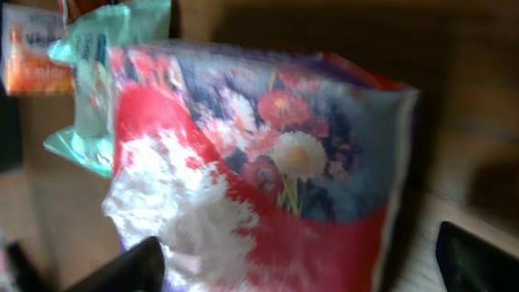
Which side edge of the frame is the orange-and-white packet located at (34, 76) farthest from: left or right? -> right
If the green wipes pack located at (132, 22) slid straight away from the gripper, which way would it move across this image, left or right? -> left
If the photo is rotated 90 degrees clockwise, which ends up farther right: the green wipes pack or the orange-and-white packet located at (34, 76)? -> the green wipes pack
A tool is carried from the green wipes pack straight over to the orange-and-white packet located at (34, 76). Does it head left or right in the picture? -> left
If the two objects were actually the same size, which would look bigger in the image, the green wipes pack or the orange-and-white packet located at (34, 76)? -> the green wipes pack
